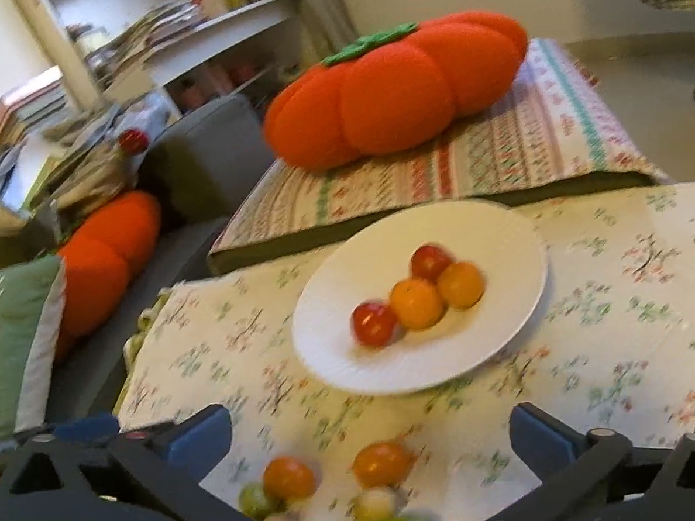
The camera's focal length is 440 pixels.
1. Before I do anything, I need to know how wide the red tomato located at (372, 318) is. (in cm)
3.4
2. Estimate depth: the patterned cushion located at (550, 134). (in cm)
39.2
3. Work out which of the red tomato located at (372, 318) and the orange pumpkin pillow located at (395, 89) is closer to the camera.
red tomato
